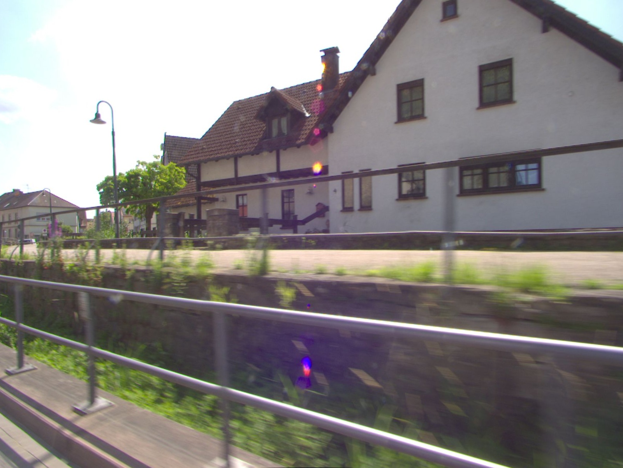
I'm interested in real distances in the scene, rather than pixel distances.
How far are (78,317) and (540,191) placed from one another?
11.8 metres

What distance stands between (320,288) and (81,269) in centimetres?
473

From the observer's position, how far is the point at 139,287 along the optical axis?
5272mm

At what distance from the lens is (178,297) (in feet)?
15.2

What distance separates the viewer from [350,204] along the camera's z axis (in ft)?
47.1

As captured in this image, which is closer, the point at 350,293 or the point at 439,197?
the point at 350,293

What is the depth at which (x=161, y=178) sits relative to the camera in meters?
30.1

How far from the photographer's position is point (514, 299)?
2.66 m

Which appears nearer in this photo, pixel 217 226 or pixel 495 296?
pixel 495 296

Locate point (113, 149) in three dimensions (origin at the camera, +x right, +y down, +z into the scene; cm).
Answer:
(-688, -282, 1329)

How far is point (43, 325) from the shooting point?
6.98 meters

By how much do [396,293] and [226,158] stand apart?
49.2ft

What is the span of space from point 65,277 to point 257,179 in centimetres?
1077

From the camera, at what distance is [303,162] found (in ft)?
51.8

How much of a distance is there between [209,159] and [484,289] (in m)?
16.2

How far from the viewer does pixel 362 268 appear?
4105mm

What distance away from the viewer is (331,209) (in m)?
14.7

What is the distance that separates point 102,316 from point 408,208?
395 inches

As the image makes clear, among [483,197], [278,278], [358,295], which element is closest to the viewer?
[358,295]

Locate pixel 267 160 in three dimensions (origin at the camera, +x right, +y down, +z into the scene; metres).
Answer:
(-1.92, -3.06, 16.70)

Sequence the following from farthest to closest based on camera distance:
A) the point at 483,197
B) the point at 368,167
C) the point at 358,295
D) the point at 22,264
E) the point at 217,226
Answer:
the point at 368,167 > the point at 483,197 > the point at 217,226 > the point at 22,264 > the point at 358,295

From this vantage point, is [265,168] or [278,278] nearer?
[278,278]

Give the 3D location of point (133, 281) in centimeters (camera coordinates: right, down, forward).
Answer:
(-250, 64, 535)
